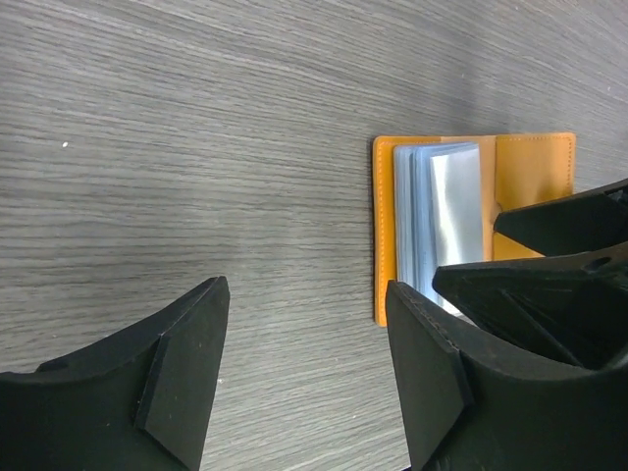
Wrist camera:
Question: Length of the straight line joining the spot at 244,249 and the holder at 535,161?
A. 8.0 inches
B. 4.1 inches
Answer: A

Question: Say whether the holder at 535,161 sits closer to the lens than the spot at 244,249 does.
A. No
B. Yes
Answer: A

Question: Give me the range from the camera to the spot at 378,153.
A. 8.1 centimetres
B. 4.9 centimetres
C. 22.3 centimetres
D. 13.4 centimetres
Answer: C

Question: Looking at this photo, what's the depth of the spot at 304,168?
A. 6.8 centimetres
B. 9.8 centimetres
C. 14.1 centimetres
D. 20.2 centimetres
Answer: D

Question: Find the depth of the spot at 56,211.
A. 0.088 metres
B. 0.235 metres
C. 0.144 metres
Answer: C

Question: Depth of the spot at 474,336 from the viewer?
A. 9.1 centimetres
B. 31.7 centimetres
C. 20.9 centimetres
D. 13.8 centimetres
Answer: A

